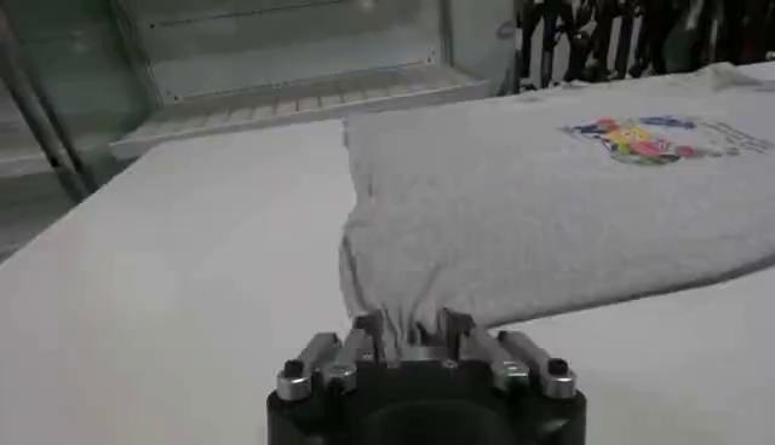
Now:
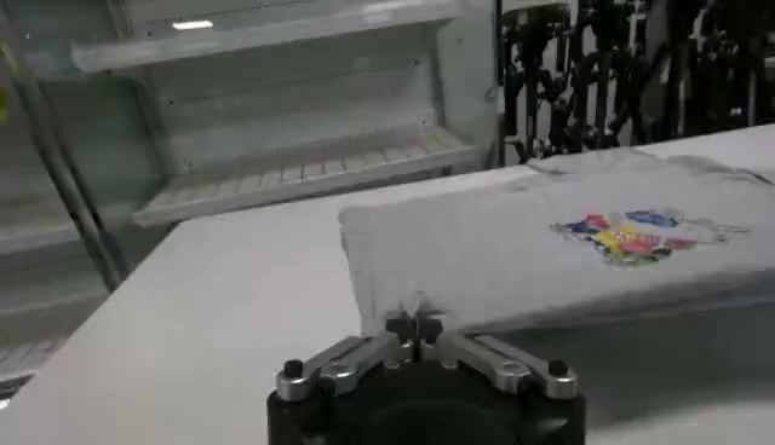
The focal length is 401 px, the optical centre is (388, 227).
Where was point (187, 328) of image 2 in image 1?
[157, 243]
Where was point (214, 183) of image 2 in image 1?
[202, 115]
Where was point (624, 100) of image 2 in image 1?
[647, 44]
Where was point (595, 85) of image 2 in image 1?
[619, 20]
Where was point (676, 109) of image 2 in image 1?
[705, 53]
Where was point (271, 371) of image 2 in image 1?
[256, 289]
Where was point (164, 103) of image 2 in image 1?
[144, 25]
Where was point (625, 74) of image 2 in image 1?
[652, 11]
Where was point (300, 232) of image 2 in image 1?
[294, 153]
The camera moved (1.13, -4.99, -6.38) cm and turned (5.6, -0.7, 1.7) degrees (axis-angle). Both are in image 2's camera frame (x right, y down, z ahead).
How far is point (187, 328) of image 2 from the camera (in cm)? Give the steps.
Same point in image 1: (157, 243)
Lens distortion: small
Corrected for the turn = (157, 243) rotated by (-5.6, 0.7, -1.7) degrees = (162, 289)
Disparity in y = 289 - 328 = -39 px
Pixels from centre = 289 - 227 = 62 px
Depth = (focal length * move down - pixels from centre * move ahead) / disparity = (401 * (-4.99) - 62 * (-6.38)) / (-39) = (-2000.99 - (-395.56)) / (-39) = -1605.43 / (-39) = 41.2 cm
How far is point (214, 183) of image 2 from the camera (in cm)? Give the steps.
Same point in image 1: (202, 115)
Lens distortion: small
Corrected for the turn = (202, 115) rotated by (-5.6, 0.7, -1.7) degrees = (209, 162)
Disparity in y = 162 - 183 = -21 px
Pixels from centre = 162 - 227 = -65 px
Depth = (focal length * move down - pixels from centre * move ahead) / disparity = (401 * (-4.99) - (-65) * (-6.38)) / (-21) = (-2000.99 - 414.7) / (-21) = -2415.69 / (-21) = 115.0 cm
